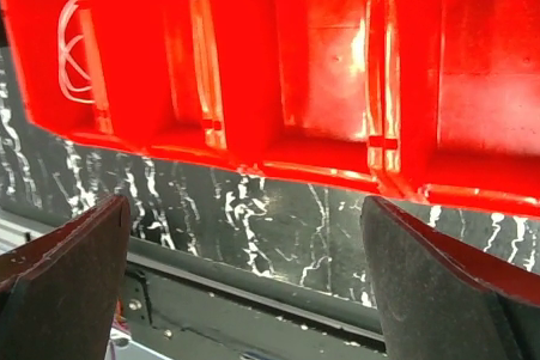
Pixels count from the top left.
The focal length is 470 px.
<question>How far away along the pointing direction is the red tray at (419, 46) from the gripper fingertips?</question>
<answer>12.9 centimetres</answer>
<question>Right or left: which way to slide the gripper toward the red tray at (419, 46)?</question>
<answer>right</answer>
